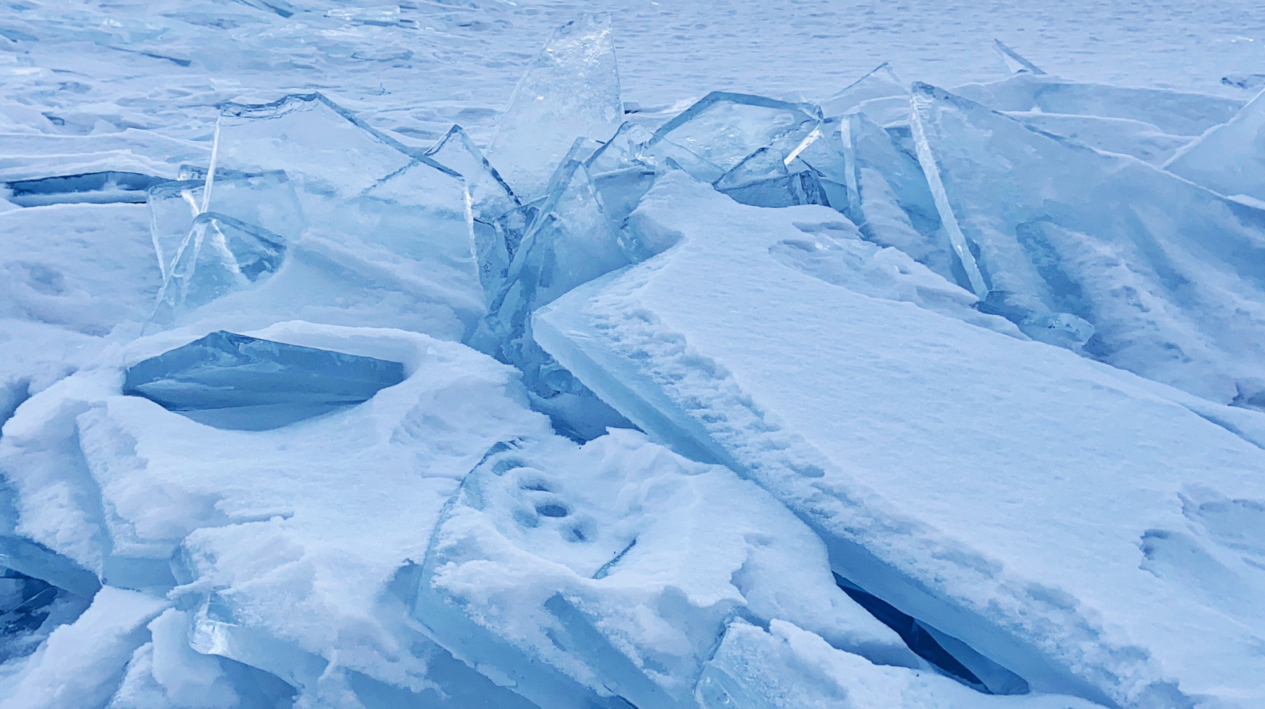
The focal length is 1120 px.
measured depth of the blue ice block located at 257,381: 209.2 centimeters.
